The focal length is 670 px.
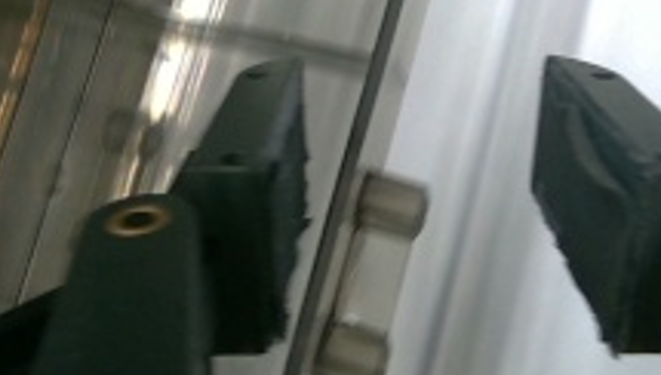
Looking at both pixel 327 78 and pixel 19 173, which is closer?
pixel 19 173

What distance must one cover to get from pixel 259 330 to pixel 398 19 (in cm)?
10.3

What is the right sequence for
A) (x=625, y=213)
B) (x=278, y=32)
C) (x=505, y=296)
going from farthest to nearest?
(x=278, y=32) → (x=505, y=296) → (x=625, y=213)

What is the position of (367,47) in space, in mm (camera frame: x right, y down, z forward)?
(9, -35, 166)

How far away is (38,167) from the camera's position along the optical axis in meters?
0.14

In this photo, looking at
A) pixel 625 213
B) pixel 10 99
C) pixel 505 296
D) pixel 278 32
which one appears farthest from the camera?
pixel 278 32

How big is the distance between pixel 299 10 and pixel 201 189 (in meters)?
0.10

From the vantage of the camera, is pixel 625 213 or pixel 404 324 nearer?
pixel 625 213

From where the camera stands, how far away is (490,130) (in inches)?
6.12

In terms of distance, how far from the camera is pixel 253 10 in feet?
0.57

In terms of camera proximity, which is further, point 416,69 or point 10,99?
point 416,69

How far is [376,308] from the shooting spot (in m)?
0.16

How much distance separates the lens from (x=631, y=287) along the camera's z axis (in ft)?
0.26

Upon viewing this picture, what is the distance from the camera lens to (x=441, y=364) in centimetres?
15.4

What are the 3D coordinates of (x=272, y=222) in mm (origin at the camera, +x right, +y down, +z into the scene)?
(-7, 4, 79)

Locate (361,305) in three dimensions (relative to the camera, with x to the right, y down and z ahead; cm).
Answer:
(0.8, 2.8, 16.0)

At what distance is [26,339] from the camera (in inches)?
2.73

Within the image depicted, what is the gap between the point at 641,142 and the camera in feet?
0.26

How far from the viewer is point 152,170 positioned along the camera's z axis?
17.7cm

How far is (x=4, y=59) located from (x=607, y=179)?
10.7 centimetres

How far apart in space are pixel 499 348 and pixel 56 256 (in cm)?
9.9

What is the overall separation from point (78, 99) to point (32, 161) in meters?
0.02
